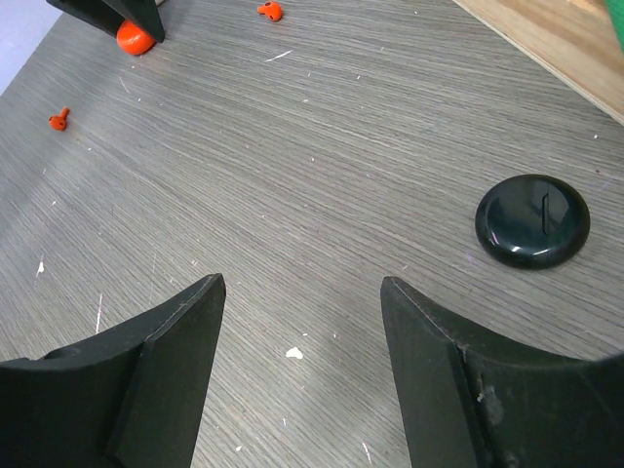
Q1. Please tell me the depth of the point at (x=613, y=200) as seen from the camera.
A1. Maybe 184 millimetres.

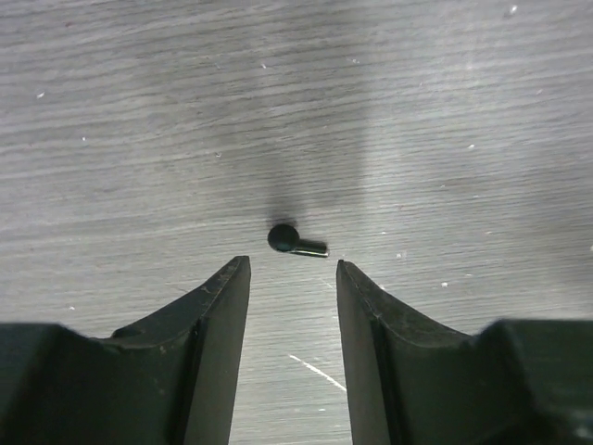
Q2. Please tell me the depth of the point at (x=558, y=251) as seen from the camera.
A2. Maybe 190 millimetres.

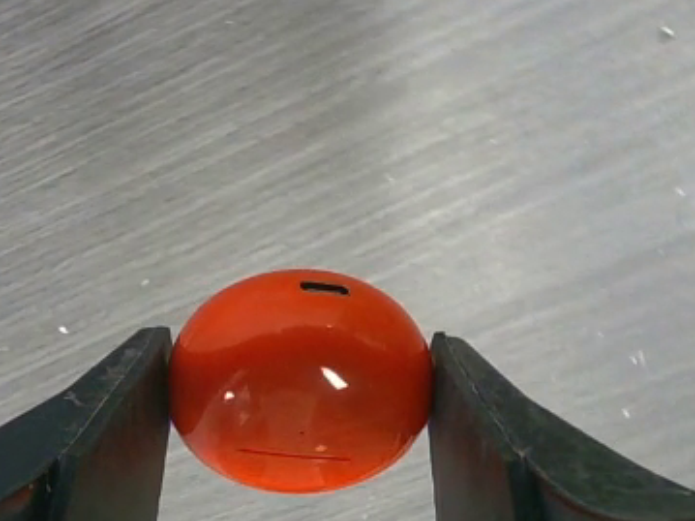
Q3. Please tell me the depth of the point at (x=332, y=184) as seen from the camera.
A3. Maybe 252 millimetres.

